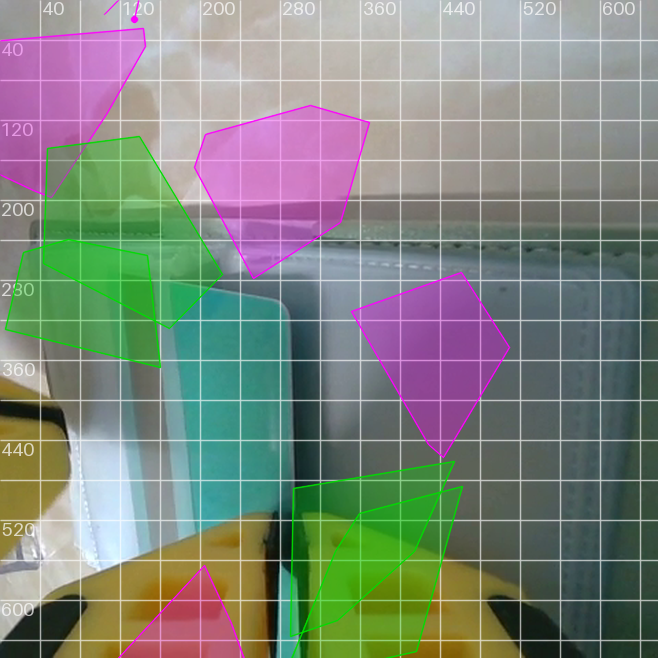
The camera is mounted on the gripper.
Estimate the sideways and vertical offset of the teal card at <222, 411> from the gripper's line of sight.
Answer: 1.2 centimeters to the left and 1.5 centimeters up
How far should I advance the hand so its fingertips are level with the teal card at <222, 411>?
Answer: 1.6 centimeters
